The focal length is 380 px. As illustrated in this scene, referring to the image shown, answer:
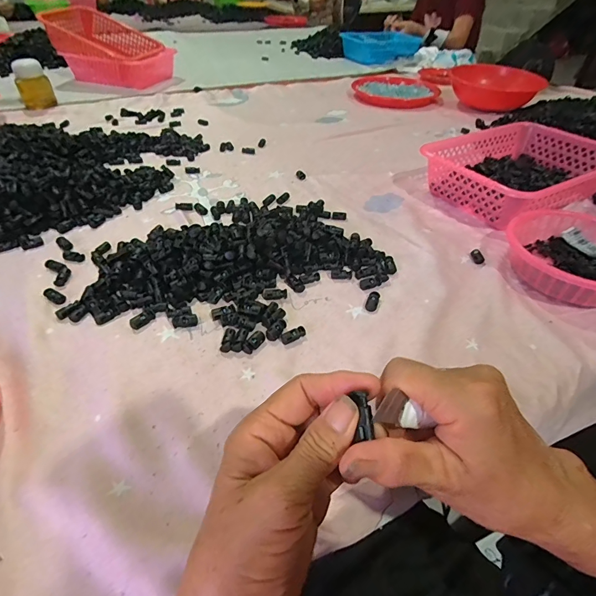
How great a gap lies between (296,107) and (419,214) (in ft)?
1.836

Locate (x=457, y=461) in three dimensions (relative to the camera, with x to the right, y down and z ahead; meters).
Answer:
(0.081, 0.083, 0.195)

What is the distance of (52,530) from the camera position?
10.73 inches

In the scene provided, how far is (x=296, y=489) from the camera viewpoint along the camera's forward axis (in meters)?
0.176

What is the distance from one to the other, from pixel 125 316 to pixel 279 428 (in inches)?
11.53

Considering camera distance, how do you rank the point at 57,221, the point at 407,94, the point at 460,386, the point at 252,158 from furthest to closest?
1. the point at 407,94
2. the point at 252,158
3. the point at 57,221
4. the point at 460,386

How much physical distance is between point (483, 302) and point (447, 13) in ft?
5.050

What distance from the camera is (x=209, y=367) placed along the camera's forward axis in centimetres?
38.8

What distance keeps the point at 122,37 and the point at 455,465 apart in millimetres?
1352

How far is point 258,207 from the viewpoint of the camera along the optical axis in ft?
2.008

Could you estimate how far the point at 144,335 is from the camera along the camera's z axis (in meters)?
0.411

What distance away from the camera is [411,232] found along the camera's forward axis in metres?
0.567

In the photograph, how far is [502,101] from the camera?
0.949 m

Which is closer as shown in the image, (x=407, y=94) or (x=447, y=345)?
(x=447, y=345)

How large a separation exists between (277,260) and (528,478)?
0.354 m

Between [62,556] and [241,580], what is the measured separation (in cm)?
18.2

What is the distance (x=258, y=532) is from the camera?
0.167m

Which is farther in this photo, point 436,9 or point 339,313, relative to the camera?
point 436,9

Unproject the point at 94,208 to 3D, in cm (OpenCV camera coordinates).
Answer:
(-31.0, -13.7, 58.2)

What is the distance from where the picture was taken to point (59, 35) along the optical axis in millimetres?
1013

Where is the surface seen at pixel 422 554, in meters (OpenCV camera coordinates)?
(0.098, 0.202, 0.299)

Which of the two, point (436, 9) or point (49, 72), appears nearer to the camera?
point (49, 72)

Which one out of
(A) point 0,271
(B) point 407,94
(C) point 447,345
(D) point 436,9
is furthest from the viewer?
(D) point 436,9
